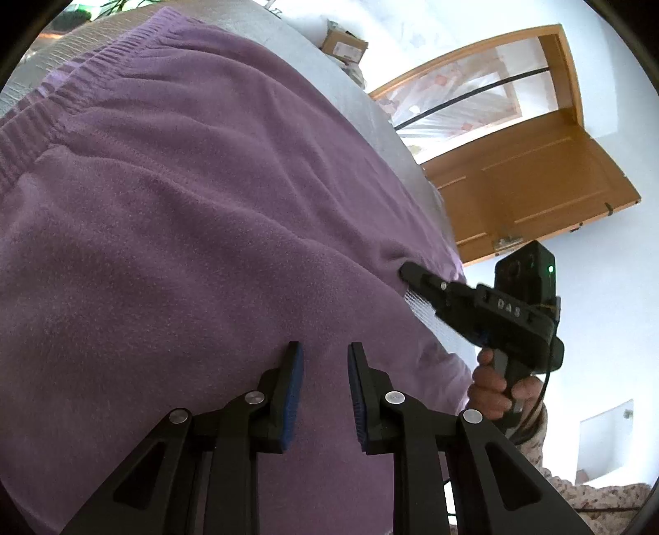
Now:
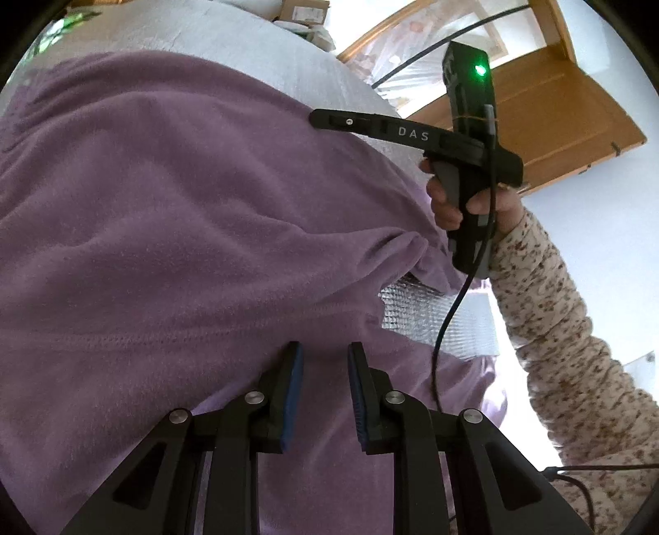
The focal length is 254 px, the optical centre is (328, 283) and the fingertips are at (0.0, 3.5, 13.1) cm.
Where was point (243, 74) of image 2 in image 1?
[313, 87]
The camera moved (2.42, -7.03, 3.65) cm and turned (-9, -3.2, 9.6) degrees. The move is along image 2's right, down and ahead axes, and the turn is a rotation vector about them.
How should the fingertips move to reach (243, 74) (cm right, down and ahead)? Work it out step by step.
In image 1: (313, 87)
Lens distortion: too large to triangulate
Depth by eye ≈ 12.9 cm
Right of the camera ≈ -6.2 cm
Down from the camera ≈ -15.1 cm
From the fingertips = (right, down, depth) − fingertips = (-6.2, -15.1, 12.9) − (0.0, 3.5, 13.1) = (-6.2, -18.6, -0.2) cm
Between the fingers? no
